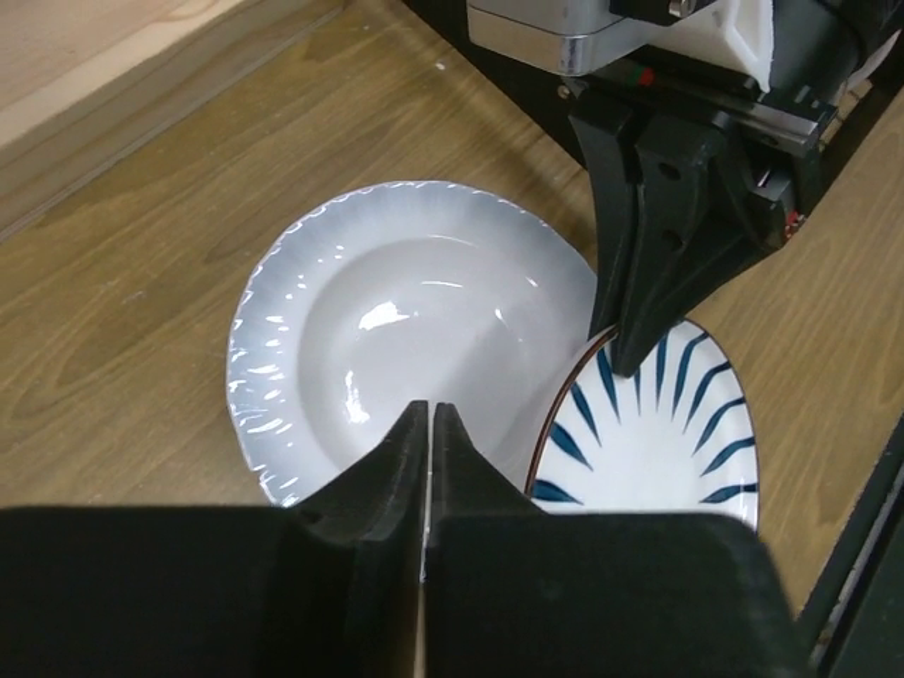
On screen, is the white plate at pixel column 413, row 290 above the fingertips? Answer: Yes
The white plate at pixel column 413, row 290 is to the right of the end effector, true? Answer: No
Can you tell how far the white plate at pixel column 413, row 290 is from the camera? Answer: 30.6 cm
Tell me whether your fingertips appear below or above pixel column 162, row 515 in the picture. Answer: Above
